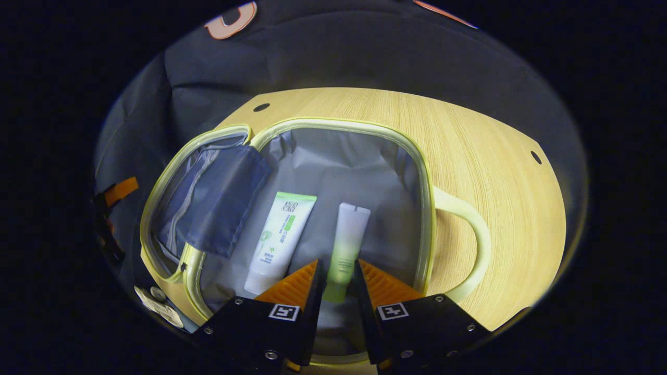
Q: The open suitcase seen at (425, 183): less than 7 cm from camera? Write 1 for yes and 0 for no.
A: 0
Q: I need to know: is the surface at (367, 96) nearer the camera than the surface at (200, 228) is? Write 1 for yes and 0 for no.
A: 0
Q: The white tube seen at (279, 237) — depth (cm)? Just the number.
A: 18
